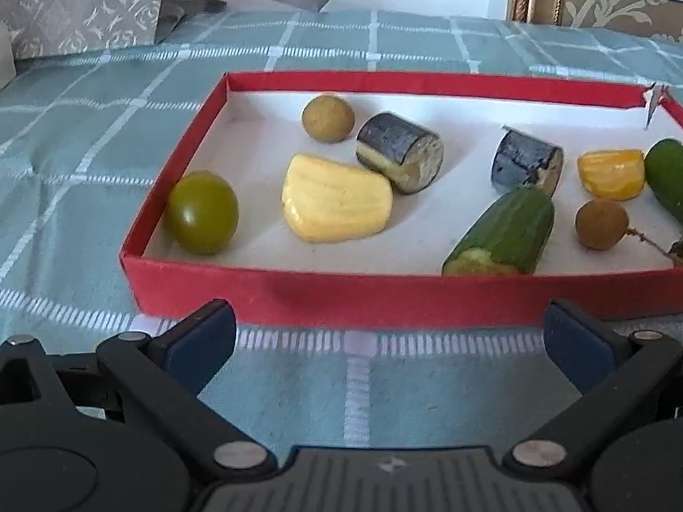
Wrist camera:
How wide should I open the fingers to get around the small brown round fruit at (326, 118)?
That'd be about 1.2 in.
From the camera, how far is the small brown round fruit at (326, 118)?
11.8 in.
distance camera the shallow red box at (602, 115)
That's 13.8 in.
